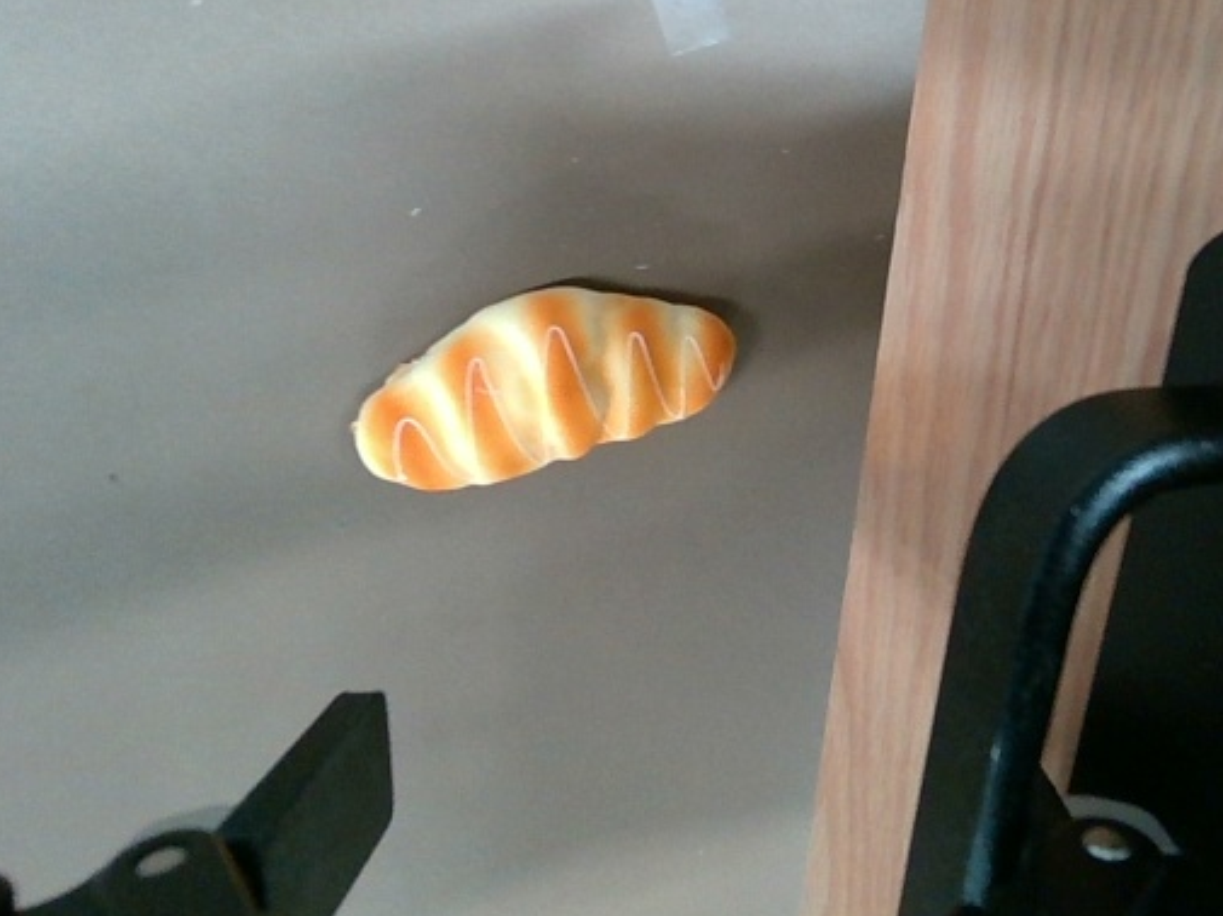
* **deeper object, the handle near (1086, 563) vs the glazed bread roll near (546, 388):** The glazed bread roll
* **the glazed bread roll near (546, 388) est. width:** 59 millimeters
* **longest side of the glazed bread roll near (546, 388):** 136 millimeters
